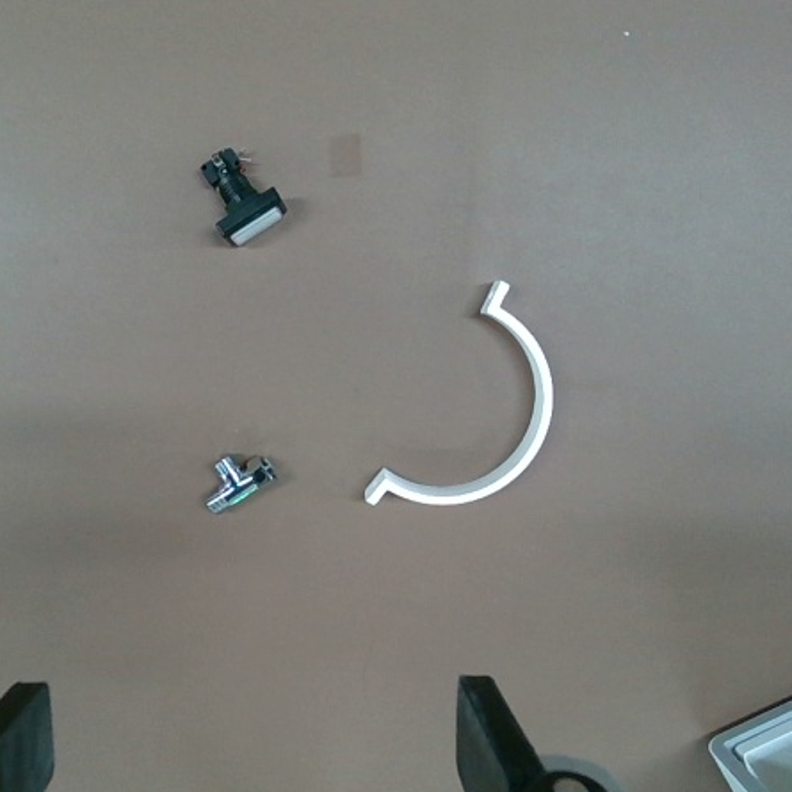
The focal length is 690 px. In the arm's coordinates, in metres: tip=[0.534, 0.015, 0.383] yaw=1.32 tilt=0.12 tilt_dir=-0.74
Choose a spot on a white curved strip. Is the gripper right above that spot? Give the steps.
White curved strip: at (502, 476)
Spot straight below the gripper: (315, 418)
Error right in the image ≈ 0.144 m
Error up in the image ≈ -0.045 m
Image right, in the arm's axes = (cos(yaw), sin(yaw)) = (cos(1.32), sin(1.32)) = (0.248, 0.969)
Image up, in the arm's axes = (-sin(yaw), cos(yaw)) = (-0.969, 0.248)
Move = error right × image right + error up × image up = 0.144 × (0.248, 0.969) + (-0.045) × (-0.969, 0.248) = (0.079, 0.128) m
Goal = tip + move = (0.534, 0.015) + (0.079, 0.128) = (0.613, 0.143) m
Distance to move = √(0.079² + 0.128²) = 0.150 m
Lined up (within 0.02 m)? 0.150 ≥ 0.02, so no
